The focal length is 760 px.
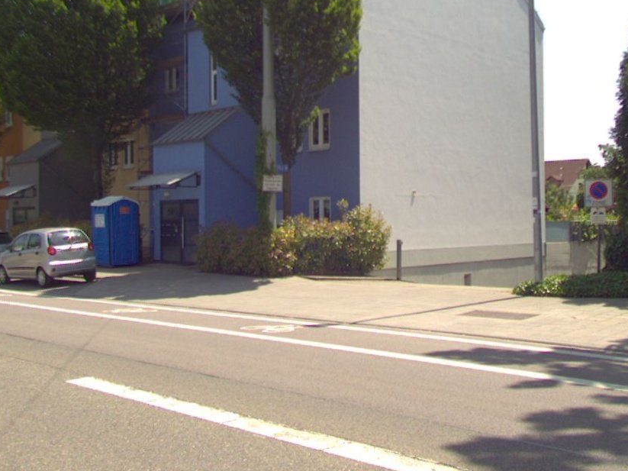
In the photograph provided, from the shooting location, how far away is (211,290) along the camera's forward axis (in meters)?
18.4

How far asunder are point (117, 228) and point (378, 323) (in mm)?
14877

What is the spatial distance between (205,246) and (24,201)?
1449 cm

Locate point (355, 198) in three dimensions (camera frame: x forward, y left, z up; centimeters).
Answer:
(2293, -129, 111)

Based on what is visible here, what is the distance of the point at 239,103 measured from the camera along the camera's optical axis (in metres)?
22.2

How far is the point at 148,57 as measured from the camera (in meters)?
28.8

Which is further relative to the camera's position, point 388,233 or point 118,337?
point 388,233

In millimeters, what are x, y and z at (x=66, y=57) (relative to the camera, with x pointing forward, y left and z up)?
(25275, 8100, 5696)

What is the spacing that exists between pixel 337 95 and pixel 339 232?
4.72 metres

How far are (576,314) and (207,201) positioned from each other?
14.5m

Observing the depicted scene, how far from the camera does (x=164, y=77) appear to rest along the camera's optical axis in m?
30.0

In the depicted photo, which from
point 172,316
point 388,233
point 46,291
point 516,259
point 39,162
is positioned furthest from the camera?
point 39,162

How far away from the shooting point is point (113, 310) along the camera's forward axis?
1474 centimetres

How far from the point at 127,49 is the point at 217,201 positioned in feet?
21.3

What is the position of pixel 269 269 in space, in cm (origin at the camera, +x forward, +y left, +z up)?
(1995, 114, -85)

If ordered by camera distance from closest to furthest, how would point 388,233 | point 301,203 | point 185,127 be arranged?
point 388,233
point 301,203
point 185,127

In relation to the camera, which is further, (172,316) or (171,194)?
(171,194)

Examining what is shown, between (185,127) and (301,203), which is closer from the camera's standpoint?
(301,203)

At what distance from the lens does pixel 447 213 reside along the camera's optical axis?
2610 centimetres

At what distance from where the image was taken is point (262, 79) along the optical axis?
22.6 metres

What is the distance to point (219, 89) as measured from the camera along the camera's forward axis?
2582cm

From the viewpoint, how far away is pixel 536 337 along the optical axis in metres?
10.3

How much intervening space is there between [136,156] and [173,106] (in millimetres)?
3161
